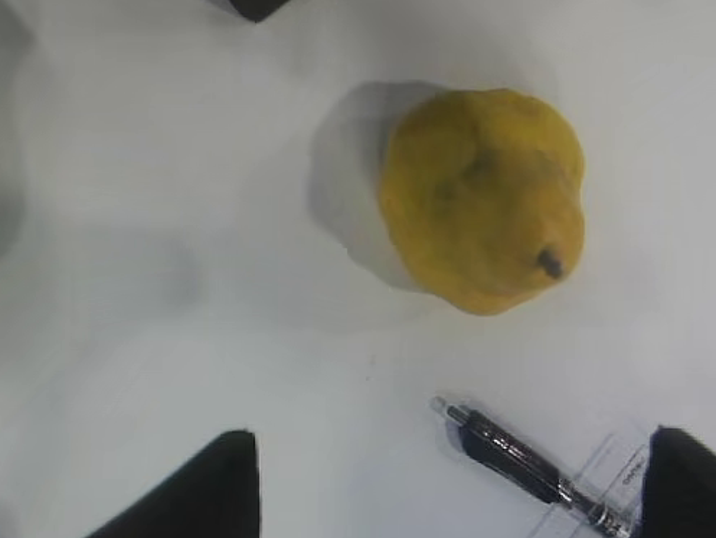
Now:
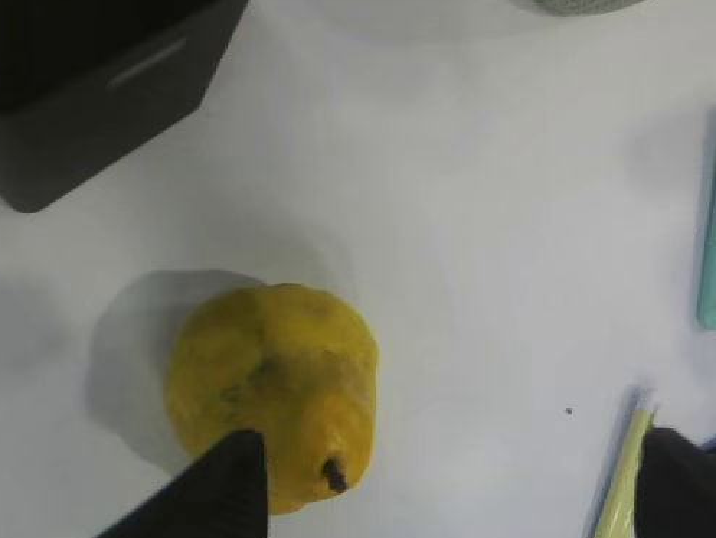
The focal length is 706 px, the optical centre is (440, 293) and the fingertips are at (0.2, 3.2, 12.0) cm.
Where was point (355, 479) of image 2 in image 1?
[568, 270]
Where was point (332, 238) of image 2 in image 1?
[535, 50]
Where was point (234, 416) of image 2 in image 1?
[447, 211]
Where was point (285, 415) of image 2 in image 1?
[498, 209]
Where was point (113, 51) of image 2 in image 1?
out of view
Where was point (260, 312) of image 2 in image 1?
[473, 110]
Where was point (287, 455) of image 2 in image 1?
[501, 244]
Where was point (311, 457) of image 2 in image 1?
[528, 245]
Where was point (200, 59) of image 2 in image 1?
out of view
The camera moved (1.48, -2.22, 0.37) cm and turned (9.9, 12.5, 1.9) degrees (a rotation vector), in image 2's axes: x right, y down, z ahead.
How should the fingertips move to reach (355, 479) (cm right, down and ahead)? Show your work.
Same point in image 1: (568, 270)
Lens distortion: small
With the camera's turn undone = (568, 270) rotated by (-9.9, -12.5, -1.9) degrees = (414, 391)
Parallax in y = 391 - 479 = -88 px
Pixels from centre = 391 - 293 = 98 px
Depth = (focal length * move down - pixels from centre * move ahead) / parallax = (706 * (-2.22) - 98 * 0.37) / (-88) = (-1567.32 - 36.26) / (-88) = -1603.58 / (-88) = 18.2 cm
Right of the camera = (x - centre x) * depth / focal length = (355 - 440) * 18.2 / 706 = -2.2 cm
Down from the camera = (y - centre y) * depth / focal length = (479 - 293) * 18.2 / 706 = 4.8 cm
From the fingertips = (right, down, depth) - fingertips = (-2.2, 4.8, 18.2) - (0.2, 3.2, 12.0) = (-2.4, 1.6, 6.2) cm
Would closing now pinch that exact spot? no
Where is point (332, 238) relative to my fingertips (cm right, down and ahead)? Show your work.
Same point in image 1: (535, 50)
Lens distortion: small
With the camera's turn undone = (535, 50) rotated by (-9.9, -12.5, -1.9) degrees = (373, 181)
Parallax in y = 181 - 238 = -57 px
Pixels from centre = 181 - 293 = -112 px
Depth = (focal length * move down - pixels from centre * move ahead) / parallax = (706 * (-2.22) - (-112) * 0.37) / (-57) = (-1567.32 - (-41.44)) / (-57) = -1525.88 / (-57) = 26.8 cm
Right of the camera = (x - centre x) * depth / focal length = (332 - 440) * 26.8 / 706 = -4.1 cm
Down from the camera = (y - centre y) * depth / focal length = (238 - 293) * 26.8 / 706 = -2.1 cm
From the fingertips = (right, down, depth) - fingertips = (-4.1, -2.1, 26.8) - (0.2, 3.2, 12.0) = (-4.3, -5.3, 14.8) cm
Would closing now pinch that exact spot? no
